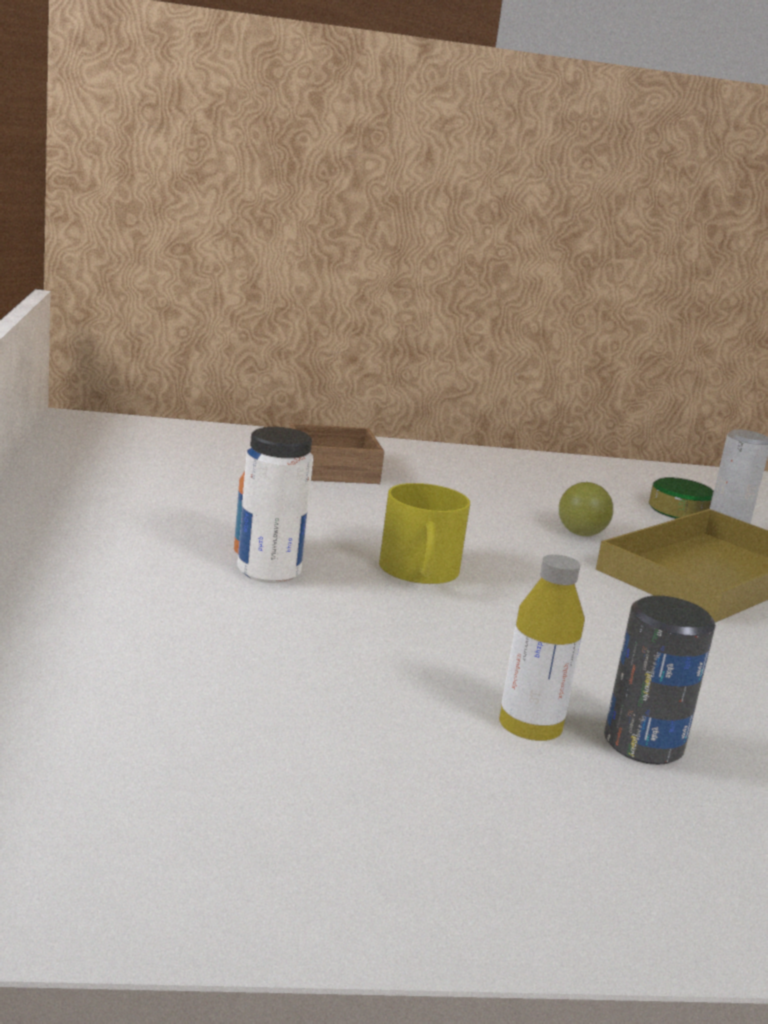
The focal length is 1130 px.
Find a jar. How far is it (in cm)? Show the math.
Location: (275, 504)
Opposite edges: (269, 582), (282, 427)
Span in pixels = sqrt((282 - 269)^2 + (582 - 427)^2) = 156 px
Actual span ≈ 15.6 cm
Distance = focal length * actual span / span in pixels = 1130 * 15.6 / 156 = 113.0 cm
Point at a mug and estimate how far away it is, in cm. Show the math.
Location: (424, 533)
Opposite edges: (383, 527), (464, 539)
Span in pixels = sqrt((464 - 383)^2 + (539 - 527)^2) = 82 px
Actual span ≈ 8.6 cm
Distance = focal length * actual span / span in pixels = 1130 * 8.6 / 82 = 118.5 cm
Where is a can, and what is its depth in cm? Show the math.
Location: (679, 497)
Opposite edges: (651, 492), (710, 505)
Span in pixels = sqrt((710 - 651)^2 + (505 - 492)^2) = 60 px
Actual span ≈ 7.7 cm
Distance = focal length * actual span / span in pixels = 1130 * 7.7 / 60 = 145.0 cm
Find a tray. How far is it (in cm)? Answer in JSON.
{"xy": [696, 555], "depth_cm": 135.6}
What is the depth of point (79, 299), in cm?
164.1
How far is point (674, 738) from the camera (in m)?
0.889
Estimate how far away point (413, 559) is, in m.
1.175
